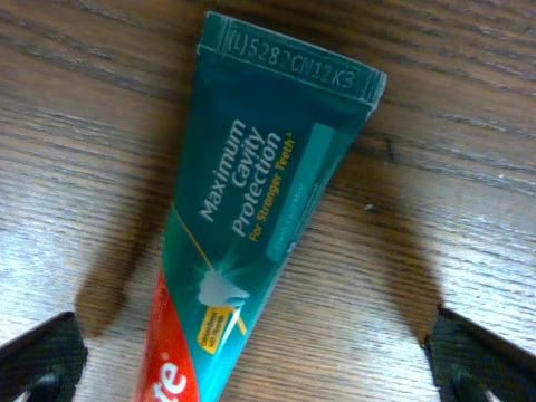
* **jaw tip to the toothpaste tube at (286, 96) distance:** 6 centimeters
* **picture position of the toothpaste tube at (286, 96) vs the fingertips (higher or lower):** higher
